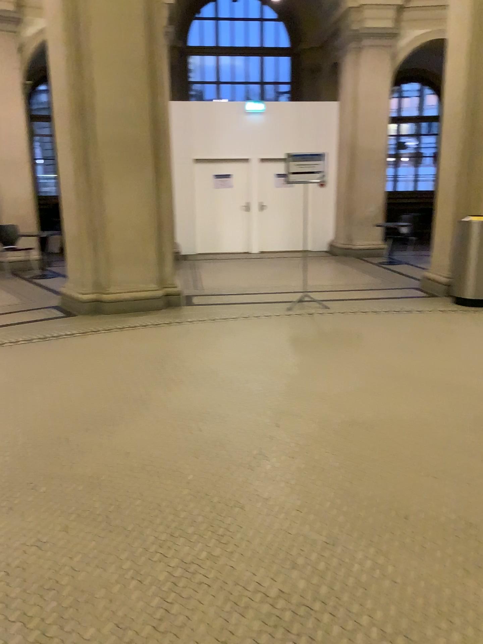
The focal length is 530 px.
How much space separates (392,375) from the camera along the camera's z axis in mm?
3928

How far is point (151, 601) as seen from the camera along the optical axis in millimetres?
1810

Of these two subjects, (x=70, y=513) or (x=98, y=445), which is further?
(x=98, y=445)

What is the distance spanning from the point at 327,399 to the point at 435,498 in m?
1.18

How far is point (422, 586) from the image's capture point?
1.86m

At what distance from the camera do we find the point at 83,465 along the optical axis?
2.69 metres

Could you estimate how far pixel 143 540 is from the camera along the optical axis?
2.11 metres

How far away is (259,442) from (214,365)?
4.45 ft

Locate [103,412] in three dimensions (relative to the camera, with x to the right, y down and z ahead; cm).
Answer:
(-86, 61, 333)

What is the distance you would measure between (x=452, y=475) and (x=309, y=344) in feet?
7.16

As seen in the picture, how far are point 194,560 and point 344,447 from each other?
114 centimetres

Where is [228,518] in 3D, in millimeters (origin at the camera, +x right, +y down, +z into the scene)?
(-49, 860, 2260)

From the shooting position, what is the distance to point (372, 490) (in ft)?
8.04

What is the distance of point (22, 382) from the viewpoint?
386 cm

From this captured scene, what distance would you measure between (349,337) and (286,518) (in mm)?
2792

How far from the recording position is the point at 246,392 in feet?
11.9

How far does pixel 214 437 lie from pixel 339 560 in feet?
3.75

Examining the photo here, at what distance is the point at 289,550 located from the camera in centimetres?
206

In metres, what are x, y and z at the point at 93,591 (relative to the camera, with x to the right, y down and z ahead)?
(-0.51, 0.96, 1.85)
